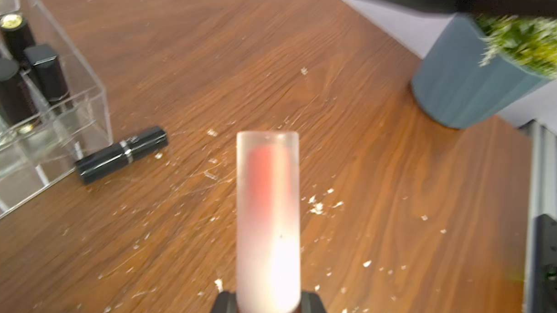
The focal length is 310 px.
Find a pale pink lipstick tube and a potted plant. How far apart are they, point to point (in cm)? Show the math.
Pale pink lipstick tube: pixel (268, 204), depth ~ 8.4 cm
Potted plant: pixel (490, 60), depth ~ 34.1 cm
Gap in the image plane ~ 26.5 cm
Depth gap = 34.1 - 8.4 = 25.7 cm
Distance = sqrt(gap in the image plane**2 + depth gap**2) = sqrt(26.5**2 + 25.7**2) = 36.9 cm
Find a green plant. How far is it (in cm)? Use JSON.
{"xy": [533, 41], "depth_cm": 33.0}
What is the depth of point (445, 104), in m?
0.413
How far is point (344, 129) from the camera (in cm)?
37.7
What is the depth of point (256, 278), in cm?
8.3
